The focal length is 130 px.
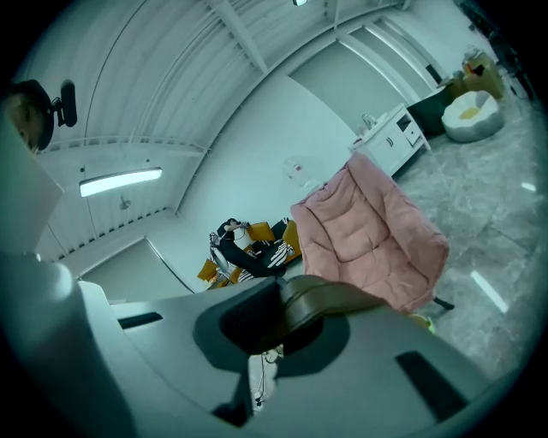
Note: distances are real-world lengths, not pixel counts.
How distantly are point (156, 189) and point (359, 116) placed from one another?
12.969 ft

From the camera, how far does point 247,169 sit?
7.330 ft

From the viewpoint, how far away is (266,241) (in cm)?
239.0

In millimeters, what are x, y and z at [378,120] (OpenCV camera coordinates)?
(1640, -1534, 1413)

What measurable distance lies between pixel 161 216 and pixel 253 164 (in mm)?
2693

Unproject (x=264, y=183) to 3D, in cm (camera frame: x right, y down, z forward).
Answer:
(-18.0, -59.5, 223.6)

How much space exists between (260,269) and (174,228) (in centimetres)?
251.4

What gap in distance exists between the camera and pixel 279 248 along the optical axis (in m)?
1.999

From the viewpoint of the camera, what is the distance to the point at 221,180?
242.5 cm

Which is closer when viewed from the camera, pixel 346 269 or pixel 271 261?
pixel 346 269

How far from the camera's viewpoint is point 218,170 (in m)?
2.375

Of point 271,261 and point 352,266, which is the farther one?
point 271,261

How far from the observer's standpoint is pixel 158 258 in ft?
7.473

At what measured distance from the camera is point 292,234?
2.039 m

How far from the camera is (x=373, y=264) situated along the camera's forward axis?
544 millimetres

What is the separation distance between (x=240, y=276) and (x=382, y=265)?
7.955 ft

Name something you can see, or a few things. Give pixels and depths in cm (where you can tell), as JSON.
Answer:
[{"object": "band", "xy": [338, 300]}, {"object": "chair", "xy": [372, 235], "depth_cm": 62.0}]

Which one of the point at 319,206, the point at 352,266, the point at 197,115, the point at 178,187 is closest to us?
the point at 352,266
